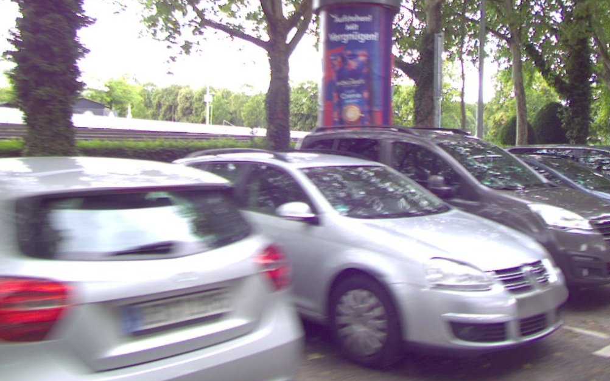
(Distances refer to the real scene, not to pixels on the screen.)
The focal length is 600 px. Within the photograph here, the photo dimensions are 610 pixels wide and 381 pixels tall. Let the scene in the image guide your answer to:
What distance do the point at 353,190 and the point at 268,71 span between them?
11.9 metres

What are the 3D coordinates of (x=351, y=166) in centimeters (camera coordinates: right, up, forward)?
(42, 21, 547)

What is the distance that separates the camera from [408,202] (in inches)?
213

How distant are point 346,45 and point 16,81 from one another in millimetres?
7844

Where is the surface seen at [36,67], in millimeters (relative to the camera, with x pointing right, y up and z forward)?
(-5892, 2597, 12914)

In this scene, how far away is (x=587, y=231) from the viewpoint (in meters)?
5.77

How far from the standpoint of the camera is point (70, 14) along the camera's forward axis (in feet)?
43.1

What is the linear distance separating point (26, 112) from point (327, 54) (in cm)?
713

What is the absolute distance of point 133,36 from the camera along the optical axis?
23542 mm

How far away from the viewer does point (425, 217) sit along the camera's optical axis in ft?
15.6

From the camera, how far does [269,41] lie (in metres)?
17.5

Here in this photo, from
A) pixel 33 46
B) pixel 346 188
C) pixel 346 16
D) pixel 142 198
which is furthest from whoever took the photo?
pixel 33 46

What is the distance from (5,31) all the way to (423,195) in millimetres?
11072

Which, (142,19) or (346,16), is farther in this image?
(142,19)

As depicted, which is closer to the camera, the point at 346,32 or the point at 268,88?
the point at 346,32

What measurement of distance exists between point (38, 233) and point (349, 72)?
6.93 meters

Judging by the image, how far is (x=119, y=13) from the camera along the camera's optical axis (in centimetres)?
2258

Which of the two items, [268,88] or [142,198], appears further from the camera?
[268,88]

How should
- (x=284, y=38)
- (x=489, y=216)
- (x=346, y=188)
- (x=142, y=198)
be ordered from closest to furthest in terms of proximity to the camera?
1. (x=142, y=198)
2. (x=489, y=216)
3. (x=346, y=188)
4. (x=284, y=38)

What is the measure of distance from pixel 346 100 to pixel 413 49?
50.5 feet

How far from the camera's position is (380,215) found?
4.71 m

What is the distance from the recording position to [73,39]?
13363 mm

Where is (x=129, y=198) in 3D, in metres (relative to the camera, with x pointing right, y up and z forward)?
(-0.80, -0.03, 2.73)
